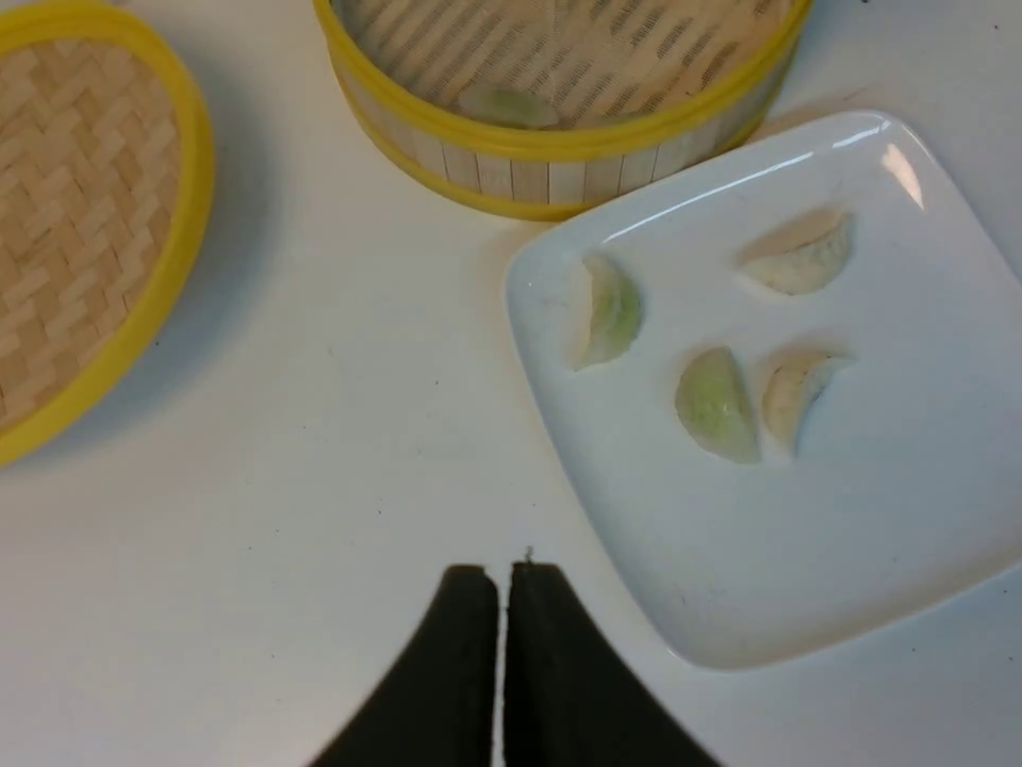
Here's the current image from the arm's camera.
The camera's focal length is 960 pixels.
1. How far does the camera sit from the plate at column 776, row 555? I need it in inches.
About 17.5 in from the camera.
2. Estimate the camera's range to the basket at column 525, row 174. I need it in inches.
Depth: 18.5 in.
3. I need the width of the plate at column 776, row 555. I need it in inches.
About 9.3 in.
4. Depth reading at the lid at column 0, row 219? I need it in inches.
About 20.1 in from the camera.
